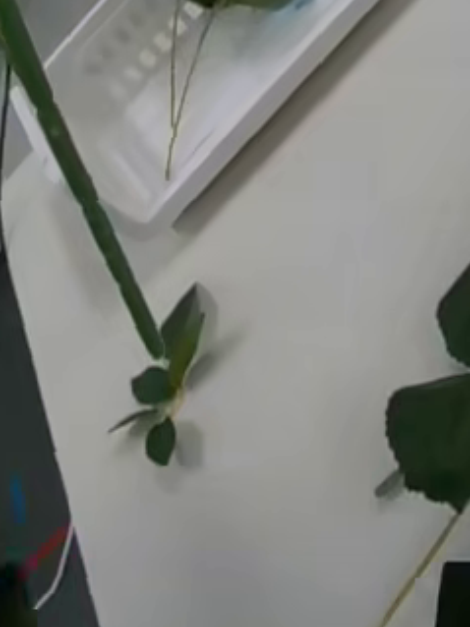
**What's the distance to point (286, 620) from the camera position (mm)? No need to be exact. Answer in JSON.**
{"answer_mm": 449}

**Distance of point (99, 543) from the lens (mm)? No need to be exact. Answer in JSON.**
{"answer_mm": 574}

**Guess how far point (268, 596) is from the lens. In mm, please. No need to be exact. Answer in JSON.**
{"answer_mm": 463}

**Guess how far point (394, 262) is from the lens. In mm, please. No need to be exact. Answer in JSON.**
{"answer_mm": 516}

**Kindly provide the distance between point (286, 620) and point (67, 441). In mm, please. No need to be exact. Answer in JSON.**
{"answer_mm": 271}

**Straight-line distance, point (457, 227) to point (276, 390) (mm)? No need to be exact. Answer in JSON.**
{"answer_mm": 160}

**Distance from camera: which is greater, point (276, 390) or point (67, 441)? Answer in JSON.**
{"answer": "point (67, 441)"}

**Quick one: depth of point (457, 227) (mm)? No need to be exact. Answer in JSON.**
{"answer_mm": 494}

